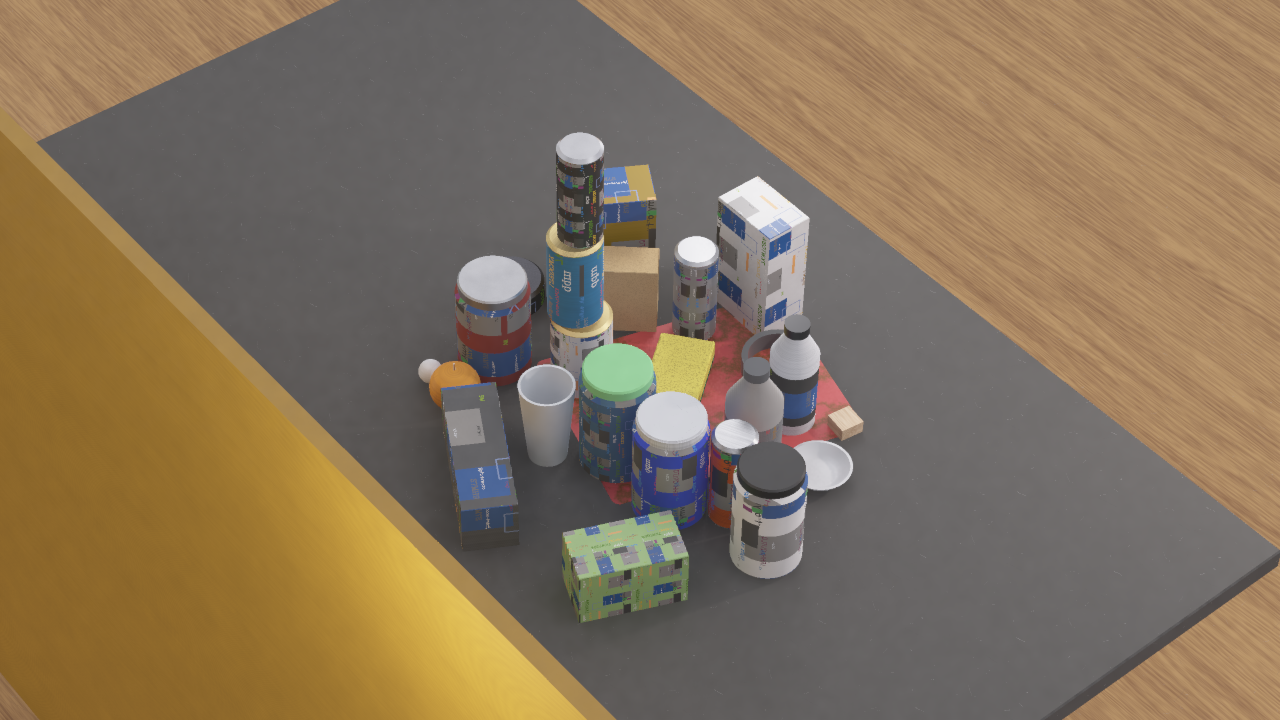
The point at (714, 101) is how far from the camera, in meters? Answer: 5.01
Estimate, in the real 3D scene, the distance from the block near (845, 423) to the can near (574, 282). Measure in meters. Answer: 0.37
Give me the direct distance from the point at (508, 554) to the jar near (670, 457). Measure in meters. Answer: 0.22
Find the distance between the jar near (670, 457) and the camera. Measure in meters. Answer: 3.05
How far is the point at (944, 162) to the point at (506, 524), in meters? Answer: 2.00
